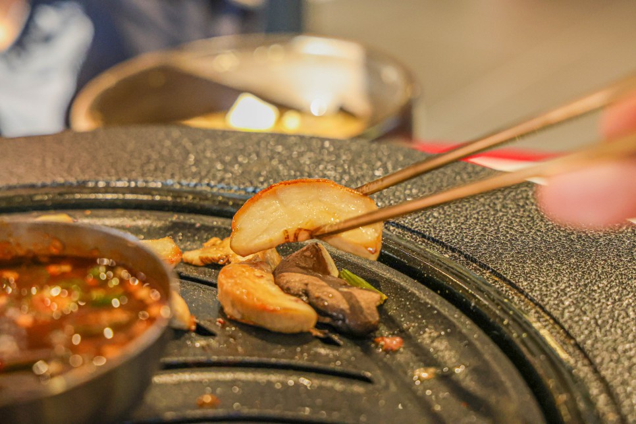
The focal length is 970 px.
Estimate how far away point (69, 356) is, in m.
0.259
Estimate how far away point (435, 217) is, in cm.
36.4
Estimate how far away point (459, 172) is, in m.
0.395
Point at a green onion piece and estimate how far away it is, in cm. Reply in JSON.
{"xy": [359, 283], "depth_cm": 33.0}
